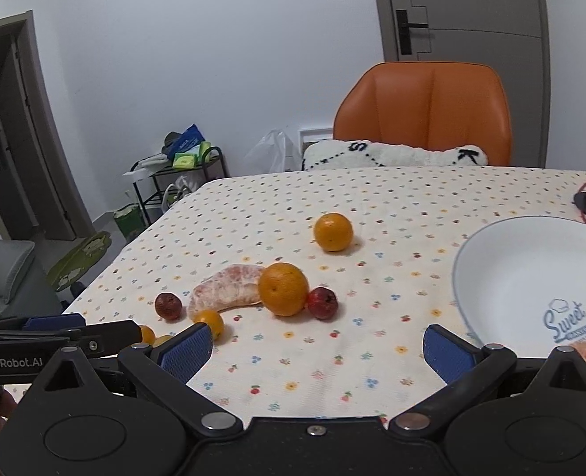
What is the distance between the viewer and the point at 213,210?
1.622 feet

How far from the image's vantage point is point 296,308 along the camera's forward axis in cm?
25.6

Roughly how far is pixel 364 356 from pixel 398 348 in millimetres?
25

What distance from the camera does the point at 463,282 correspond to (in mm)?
212

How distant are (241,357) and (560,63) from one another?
1767 millimetres

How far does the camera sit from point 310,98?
1658 mm

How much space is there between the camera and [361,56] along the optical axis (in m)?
1.460

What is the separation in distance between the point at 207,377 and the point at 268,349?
0.052m

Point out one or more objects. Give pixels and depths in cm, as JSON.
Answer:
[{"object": "plate", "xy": [523, 264], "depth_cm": 23.8}]

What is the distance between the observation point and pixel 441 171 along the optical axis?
18.41 inches

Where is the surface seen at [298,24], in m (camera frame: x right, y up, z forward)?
(0.007, 1.099, 1.449)

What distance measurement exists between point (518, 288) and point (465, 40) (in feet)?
5.139

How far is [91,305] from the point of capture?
0.334 m

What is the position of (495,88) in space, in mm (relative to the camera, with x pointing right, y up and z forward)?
(444, 338, 580)

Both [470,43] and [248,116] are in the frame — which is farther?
[248,116]

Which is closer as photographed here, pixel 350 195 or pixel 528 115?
pixel 350 195

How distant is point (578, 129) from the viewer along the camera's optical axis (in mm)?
976

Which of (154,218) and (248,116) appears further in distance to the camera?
(154,218)
